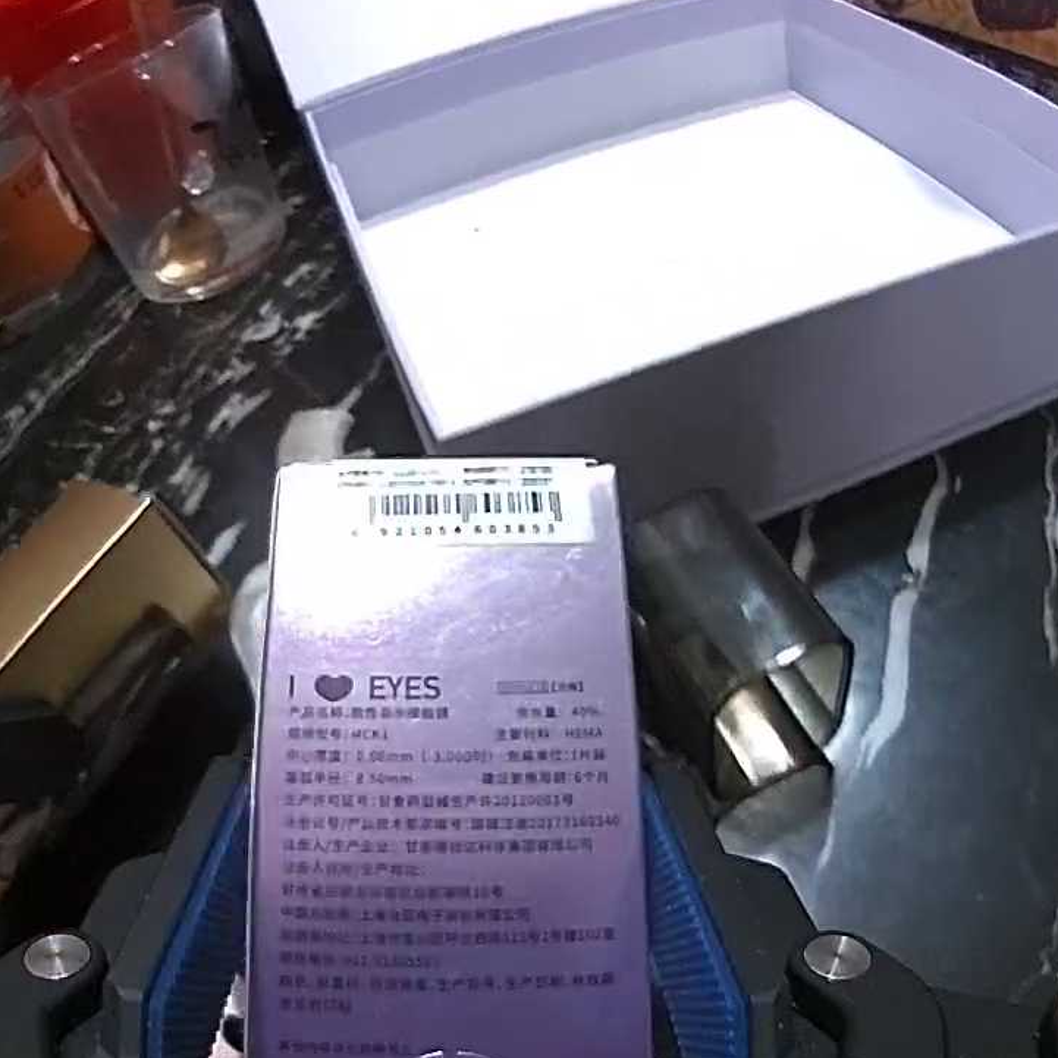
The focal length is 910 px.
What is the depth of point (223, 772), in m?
0.112
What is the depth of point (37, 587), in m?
0.176
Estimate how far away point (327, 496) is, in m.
0.129
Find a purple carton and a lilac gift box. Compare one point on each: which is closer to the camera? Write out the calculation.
Purple carton: pixel (446, 913), depth ~ 10.3 cm
Lilac gift box: pixel (674, 217), depth ~ 30.6 cm
Depths: 10.3 < 30.6
Closer to the camera: purple carton
